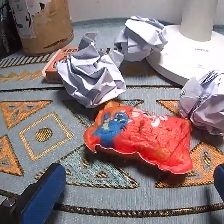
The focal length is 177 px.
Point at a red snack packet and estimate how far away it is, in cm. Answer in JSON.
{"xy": [140, 140], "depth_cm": 12.5}
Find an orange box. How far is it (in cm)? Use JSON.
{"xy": [60, 62], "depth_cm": 15.4}
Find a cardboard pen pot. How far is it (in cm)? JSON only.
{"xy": [41, 13], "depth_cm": 19.2}
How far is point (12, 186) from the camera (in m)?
0.12
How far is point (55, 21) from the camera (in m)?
0.21
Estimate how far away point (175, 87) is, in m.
0.19
